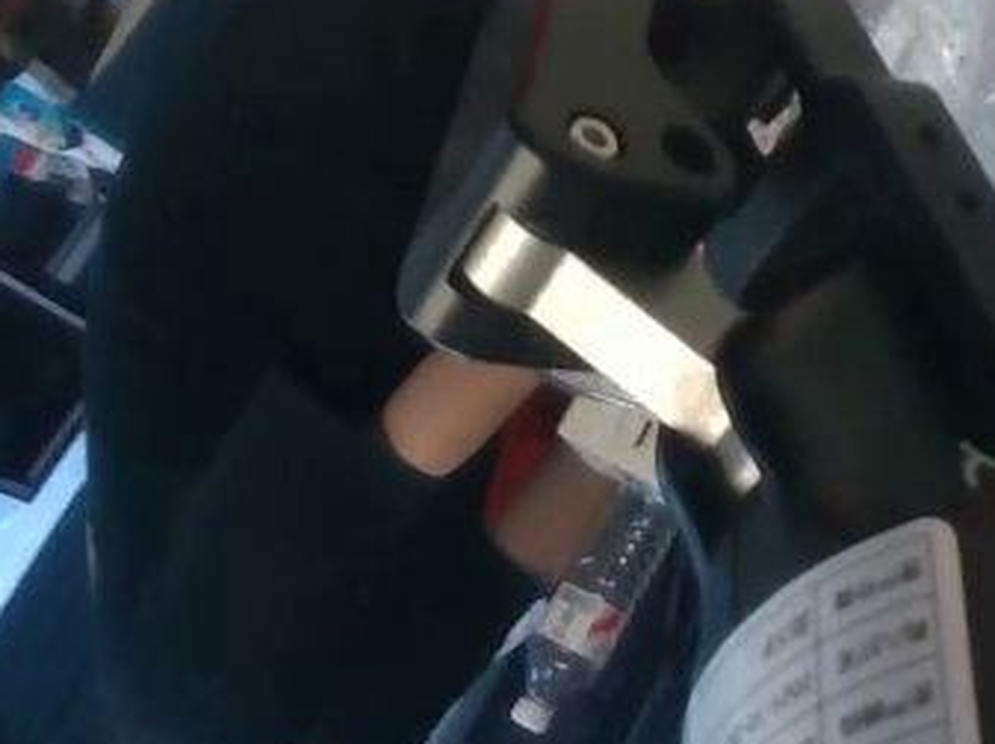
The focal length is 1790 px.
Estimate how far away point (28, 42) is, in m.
2.28
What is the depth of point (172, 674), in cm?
152.5
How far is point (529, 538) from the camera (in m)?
1.79
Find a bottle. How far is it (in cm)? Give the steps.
Position in the image: (574, 642)
Edges: (556, 593), (620, 629)
Size in pixels = √((620 - 556)² + (629 - 593)²) = 73 px
Real size ≈ 6.4 cm
Distance = focal length · real size / size in pixels = 1790 · 6.4 / 73 = 156.9 cm
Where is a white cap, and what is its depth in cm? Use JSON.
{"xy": [532, 715], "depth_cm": 155.0}
